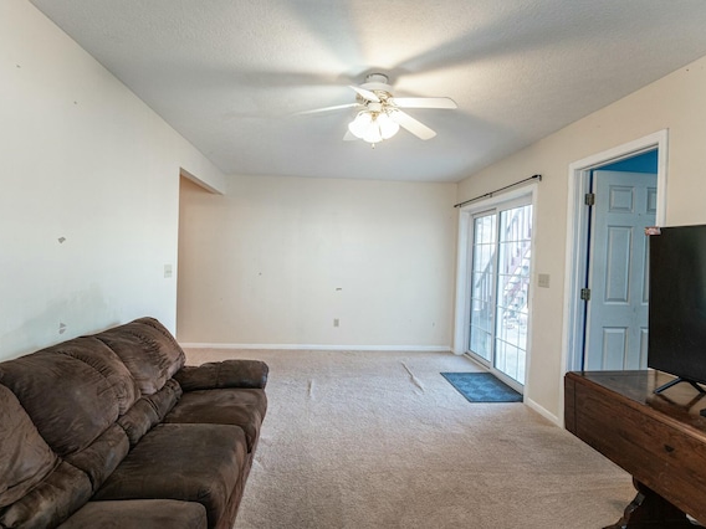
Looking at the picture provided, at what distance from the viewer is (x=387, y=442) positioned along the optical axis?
2640mm

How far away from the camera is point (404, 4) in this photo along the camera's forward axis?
5.09 ft

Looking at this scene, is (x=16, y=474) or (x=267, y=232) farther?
(x=267, y=232)

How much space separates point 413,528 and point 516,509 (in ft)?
1.96

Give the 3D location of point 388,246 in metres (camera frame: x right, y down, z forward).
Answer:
(0.50, -0.26, 5.25)

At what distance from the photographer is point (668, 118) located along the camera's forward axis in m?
2.12

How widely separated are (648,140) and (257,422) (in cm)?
286

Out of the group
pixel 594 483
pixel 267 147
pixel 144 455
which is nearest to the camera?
pixel 144 455

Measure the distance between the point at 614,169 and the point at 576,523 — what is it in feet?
8.42

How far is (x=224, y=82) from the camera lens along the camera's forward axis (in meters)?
2.27

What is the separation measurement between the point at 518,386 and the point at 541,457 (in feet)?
4.65

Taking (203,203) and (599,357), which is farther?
(203,203)

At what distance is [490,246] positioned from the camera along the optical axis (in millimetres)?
4693

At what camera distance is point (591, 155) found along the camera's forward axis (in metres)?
2.70

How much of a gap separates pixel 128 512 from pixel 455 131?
3174 millimetres

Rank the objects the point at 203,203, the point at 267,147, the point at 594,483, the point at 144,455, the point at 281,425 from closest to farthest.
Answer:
the point at 144,455, the point at 594,483, the point at 281,425, the point at 267,147, the point at 203,203

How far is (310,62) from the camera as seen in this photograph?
6.59 feet

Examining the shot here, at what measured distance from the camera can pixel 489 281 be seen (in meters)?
4.70

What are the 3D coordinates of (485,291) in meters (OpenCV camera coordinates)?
(1.73, 0.35, 4.80)

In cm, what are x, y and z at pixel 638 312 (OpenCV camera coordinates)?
(229, 38, 298)

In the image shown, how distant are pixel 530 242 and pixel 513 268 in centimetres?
47

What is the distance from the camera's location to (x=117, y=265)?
7.63 ft
